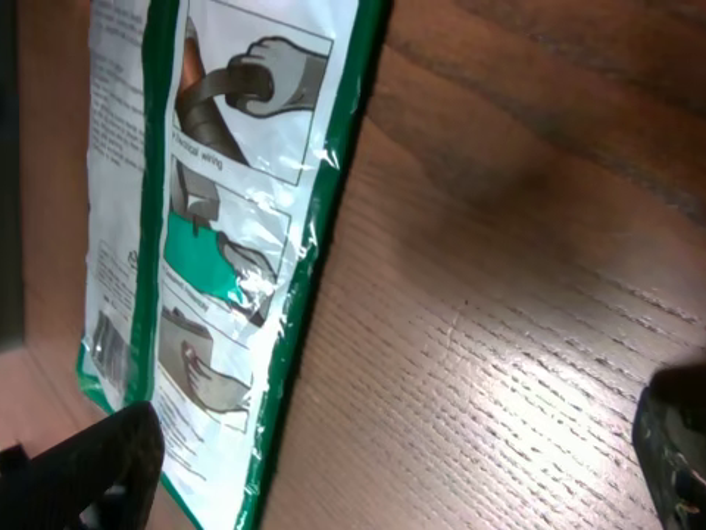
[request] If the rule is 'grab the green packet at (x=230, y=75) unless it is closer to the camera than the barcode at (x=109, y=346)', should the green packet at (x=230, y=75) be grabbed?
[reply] no
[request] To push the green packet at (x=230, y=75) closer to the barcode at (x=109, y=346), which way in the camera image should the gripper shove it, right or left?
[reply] left
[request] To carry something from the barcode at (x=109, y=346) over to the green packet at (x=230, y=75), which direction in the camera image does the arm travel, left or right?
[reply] right
